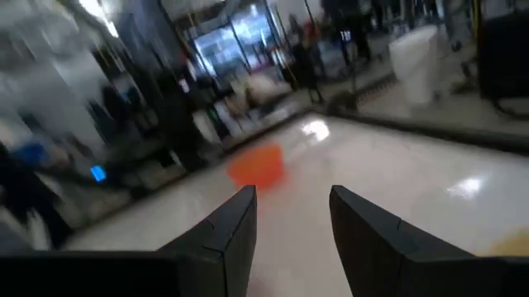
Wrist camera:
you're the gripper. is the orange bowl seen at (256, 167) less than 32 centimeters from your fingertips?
No.
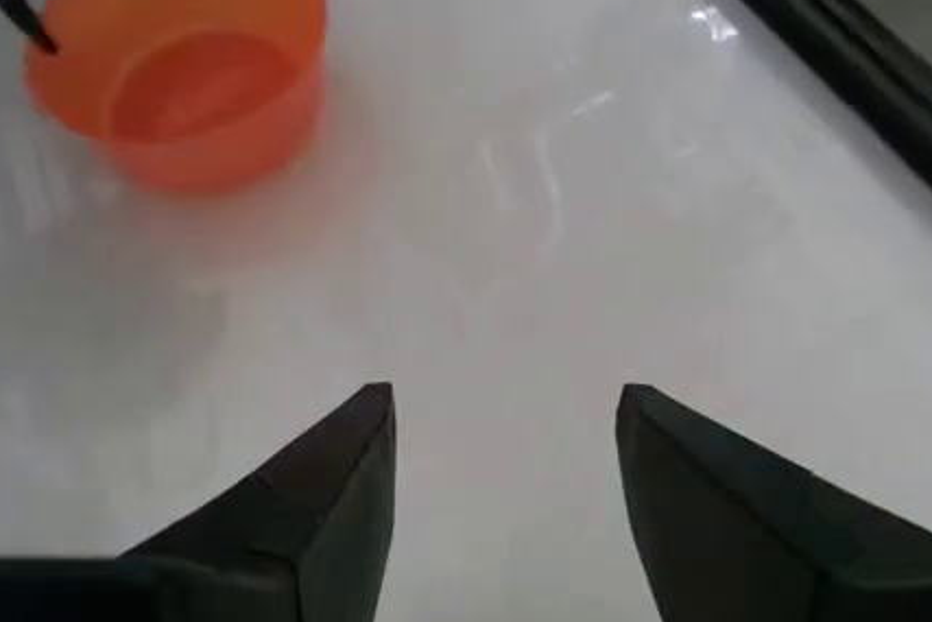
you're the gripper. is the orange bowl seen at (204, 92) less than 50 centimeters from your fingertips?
Yes.
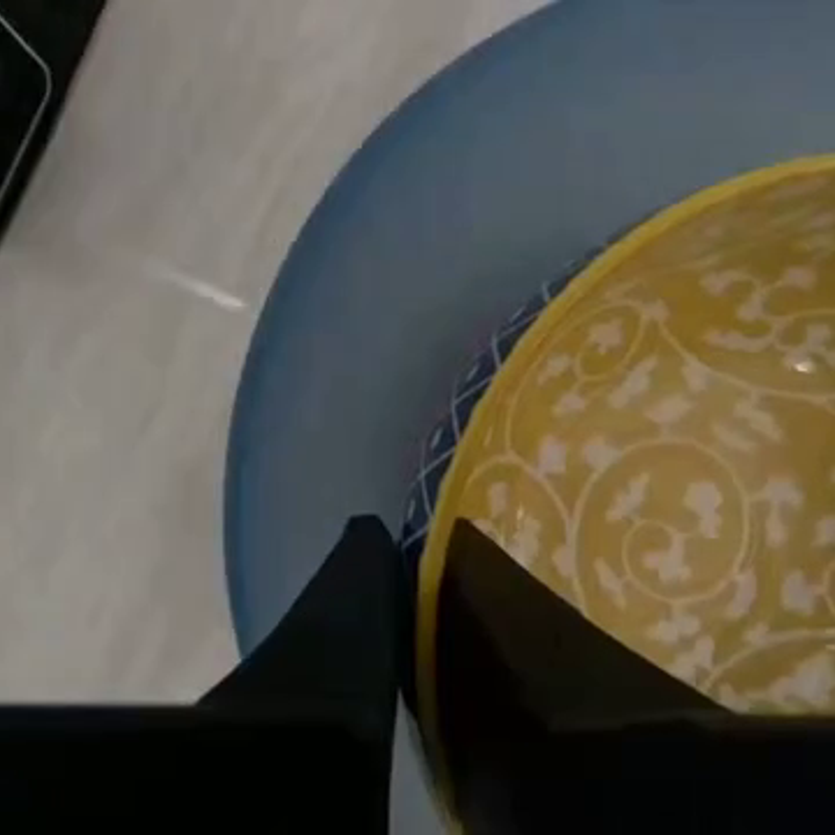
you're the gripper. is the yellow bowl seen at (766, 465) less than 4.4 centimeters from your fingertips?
No.
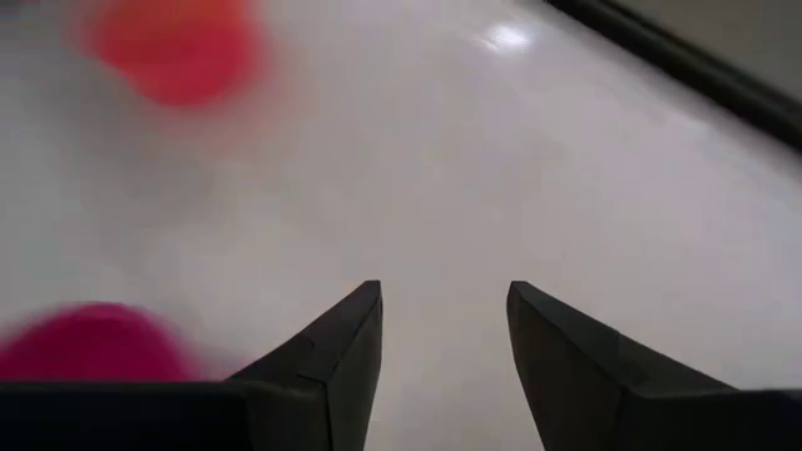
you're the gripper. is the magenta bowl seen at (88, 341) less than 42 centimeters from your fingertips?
Yes.
